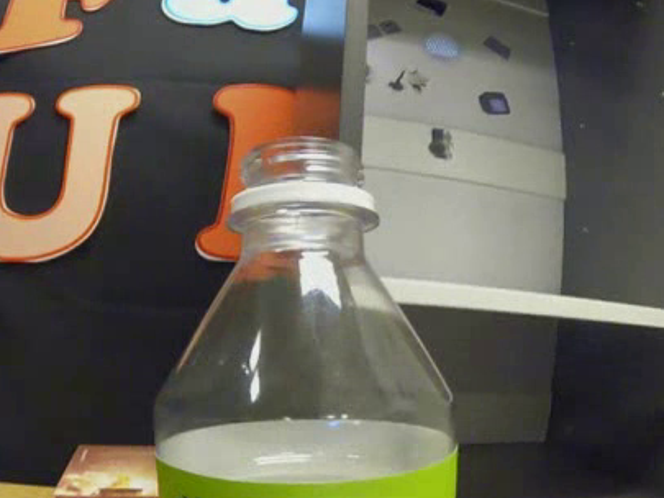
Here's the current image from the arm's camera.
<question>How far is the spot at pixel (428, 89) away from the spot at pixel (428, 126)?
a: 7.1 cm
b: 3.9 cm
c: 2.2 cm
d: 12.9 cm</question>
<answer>a</answer>
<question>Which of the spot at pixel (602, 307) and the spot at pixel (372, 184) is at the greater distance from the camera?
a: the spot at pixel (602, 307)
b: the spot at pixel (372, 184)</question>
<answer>b</answer>
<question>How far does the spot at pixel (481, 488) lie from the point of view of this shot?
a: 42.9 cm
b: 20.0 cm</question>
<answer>a</answer>
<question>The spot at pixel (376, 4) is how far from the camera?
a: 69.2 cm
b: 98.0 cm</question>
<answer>a</answer>
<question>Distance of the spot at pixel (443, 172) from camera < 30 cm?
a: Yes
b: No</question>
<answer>b</answer>
